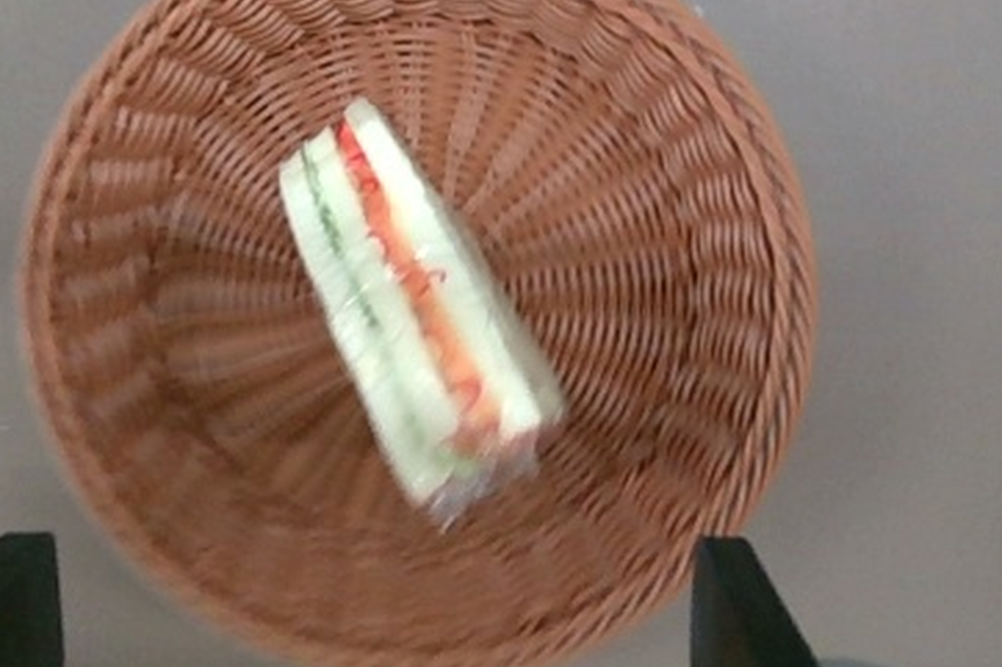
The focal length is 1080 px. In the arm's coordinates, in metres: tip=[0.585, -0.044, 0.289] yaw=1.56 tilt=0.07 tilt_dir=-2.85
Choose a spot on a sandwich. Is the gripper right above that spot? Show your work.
Sandwich: at (411, 322)
Where the gripper would land: (434, 314)
Offset right in the picture ~ -0.007 m
Offset up in the picture ~ -0.003 m
Picture right, in the arm's axes = (cos(yaw), sin(yaw)) = (cos(1.56), sin(1.56)) = (0.011, 1.000)
Picture up, in the arm's axes = (-sin(yaw), cos(yaw)) = (-1.000, 0.011)
Move = offset right * picture right + offset up * picture up = -0.007 * (0.011, 1.000) + (-0.003) * (-1.000, 0.011) = (0.003, -0.007) m
New position = tip + move = (0.585, -0.044) + (0.003, -0.007) = (0.588, -0.051) m
Length of the move = sqrt(0.003**2 + (-0.007)**2) = 0.008 m
Lined up (within 0.02 m)? 0.008 < 0.02, so yes
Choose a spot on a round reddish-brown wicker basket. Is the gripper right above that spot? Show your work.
Round reddish-brown wicker basket: at (676, 164)
Where the gripper would land: (434, 314)
Offset right in the picture ~ 0.093 m
Offset up in the picture ~ 0.042 m
Picture right, in the arm's axes = (cos(yaw), sin(yaw)) = (cos(1.56), sin(1.56)) = (0.011, 1.000)
Picture up, in the arm's axes = (-sin(yaw), cos(yaw)) = (-1.000, 0.011)
Move = offset right * picture right + offset up * picture up = 0.093 * (0.011, 1.000) + 0.042 * (-1.000, 0.011) = (-0.041, 0.093) m
New position = tip + move = (0.585, -0.044) + (-0.041, 0.093) = (0.544, 0.049) m
Length of the move = sqrt((-0.041)**2 + 0.093**2) = 0.102 m
Lined up (within 0.02 m)? 0.102 >= 0.02, so no
